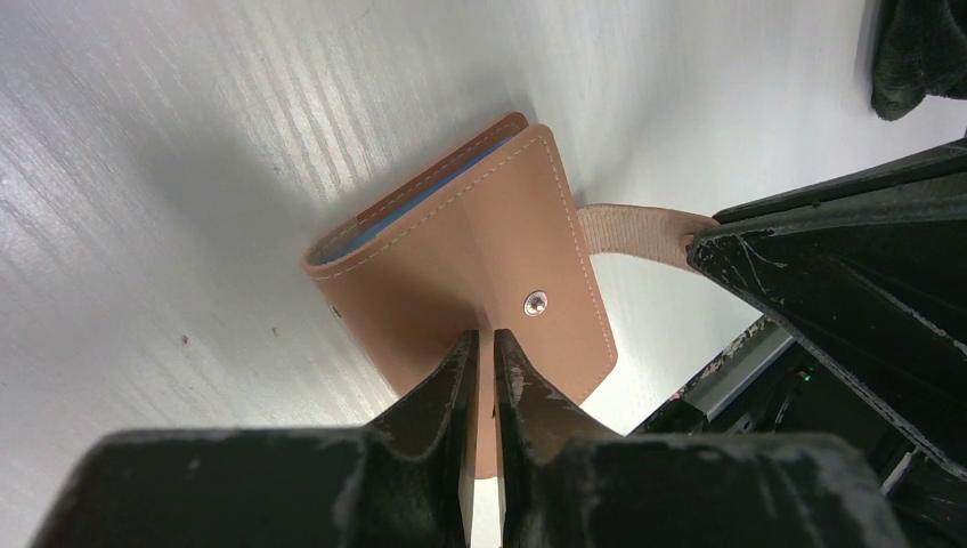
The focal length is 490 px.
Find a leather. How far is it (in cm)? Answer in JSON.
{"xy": [485, 246], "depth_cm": 13.8}
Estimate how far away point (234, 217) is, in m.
0.115
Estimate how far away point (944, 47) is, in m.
0.222
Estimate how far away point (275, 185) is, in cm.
11.7
